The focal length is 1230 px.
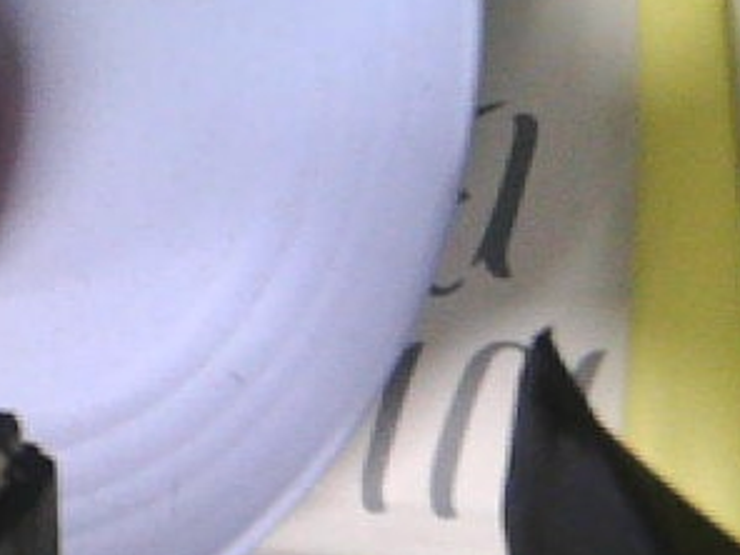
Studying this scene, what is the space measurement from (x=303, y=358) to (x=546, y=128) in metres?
0.050

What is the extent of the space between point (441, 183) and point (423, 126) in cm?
1.1

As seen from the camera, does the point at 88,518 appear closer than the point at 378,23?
No

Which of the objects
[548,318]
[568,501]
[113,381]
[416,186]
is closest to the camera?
[568,501]

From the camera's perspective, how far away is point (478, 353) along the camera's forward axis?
0.641ft

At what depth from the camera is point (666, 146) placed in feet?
0.585

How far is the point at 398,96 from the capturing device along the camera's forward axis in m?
0.176

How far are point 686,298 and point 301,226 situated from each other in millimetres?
58

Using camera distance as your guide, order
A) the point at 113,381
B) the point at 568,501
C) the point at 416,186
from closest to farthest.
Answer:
the point at 568,501 < the point at 416,186 < the point at 113,381

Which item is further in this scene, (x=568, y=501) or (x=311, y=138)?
(x=311, y=138)

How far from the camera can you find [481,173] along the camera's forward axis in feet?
0.628

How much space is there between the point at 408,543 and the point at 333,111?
69mm

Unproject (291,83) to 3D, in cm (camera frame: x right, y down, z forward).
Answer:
(-1.3, -3.2, 20.0)

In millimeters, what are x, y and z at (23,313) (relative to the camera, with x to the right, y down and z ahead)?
(-64, 7, 225)

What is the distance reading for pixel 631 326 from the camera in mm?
184

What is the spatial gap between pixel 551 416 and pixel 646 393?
7.8 centimetres

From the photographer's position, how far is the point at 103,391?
0.219 meters

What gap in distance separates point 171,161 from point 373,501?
0.216 feet

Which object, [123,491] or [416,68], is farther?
[123,491]

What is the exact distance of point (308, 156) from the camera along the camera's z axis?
0.196m

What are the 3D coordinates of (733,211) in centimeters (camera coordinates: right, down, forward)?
(5.0, -0.9, 17.6)

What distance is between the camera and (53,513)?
4.52 inches

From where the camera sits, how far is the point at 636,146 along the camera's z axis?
0.183 meters
